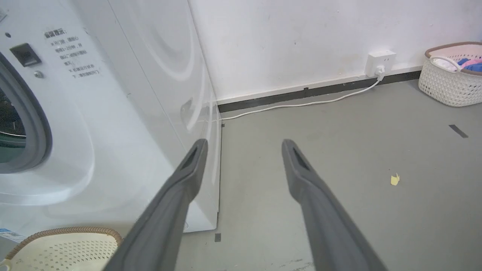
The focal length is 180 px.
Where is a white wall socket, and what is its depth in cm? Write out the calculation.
Location: (382, 57)
Endpoints: (366, 65), (394, 61)
Span in the image = sqrt((394 - 366)**2 + (65 - 61)**2) = 28 px
True span ~ 10.5 cm
Depth = focal length * true span / span in the image = 180 * 10.5 / 28 = 67.5 cm
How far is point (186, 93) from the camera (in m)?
0.407
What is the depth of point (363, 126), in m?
0.652
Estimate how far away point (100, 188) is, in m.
0.315
